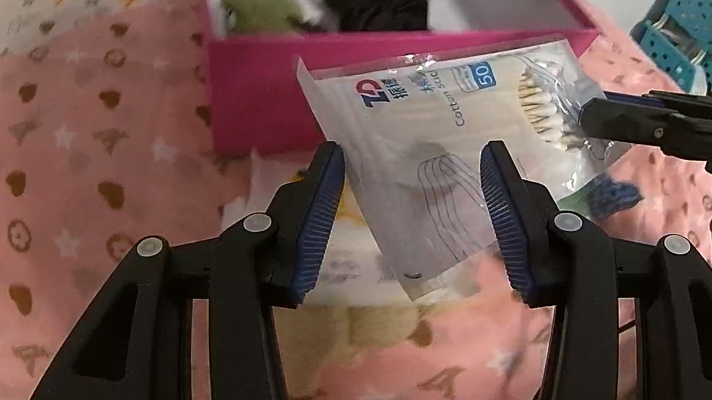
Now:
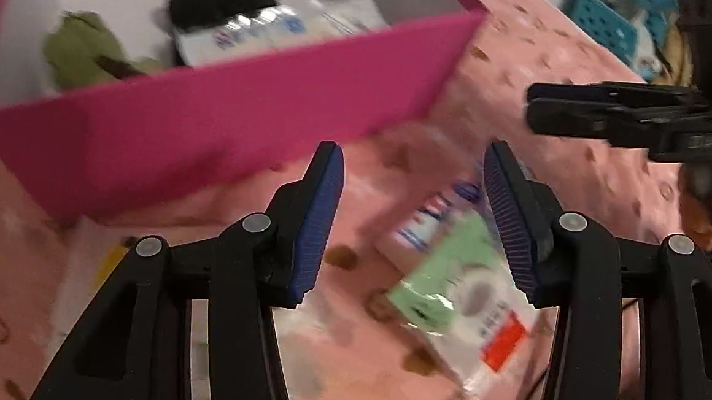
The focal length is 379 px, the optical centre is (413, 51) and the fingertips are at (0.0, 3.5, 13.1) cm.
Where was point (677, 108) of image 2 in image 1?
out of view
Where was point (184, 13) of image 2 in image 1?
out of view
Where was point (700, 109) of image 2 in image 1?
out of view
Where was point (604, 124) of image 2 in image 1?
[663, 132]
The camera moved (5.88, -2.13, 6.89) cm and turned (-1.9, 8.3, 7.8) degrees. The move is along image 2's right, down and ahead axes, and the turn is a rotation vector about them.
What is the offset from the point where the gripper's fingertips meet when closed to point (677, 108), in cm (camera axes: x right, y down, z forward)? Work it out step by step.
Same point in image 1: out of view, so can't triangulate
Depth ≈ 16.8 cm
Right of the camera ≈ 14.3 cm
Down from the camera ≈ 3.1 cm
From the fingertips = (right, down, depth) - fingertips = (14.3, 3.1, 16.8) - (0.0, 3.5, 13.1) = (14.3, -0.4, 3.7) cm
Between the fingers? no
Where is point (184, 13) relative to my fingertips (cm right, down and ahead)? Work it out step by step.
Same point in image 1: out of view, so can't triangulate
Depth ≈ 23.8 cm
Right of the camera ≈ -16.7 cm
Down from the camera ≈ -2.8 cm
From the fingertips = (right, down, depth) - fingertips = (-16.7, -2.8, 23.8) - (0.0, 3.5, 13.1) = (-16.7, -6.3, 10.7) cm
Between the fingers? no
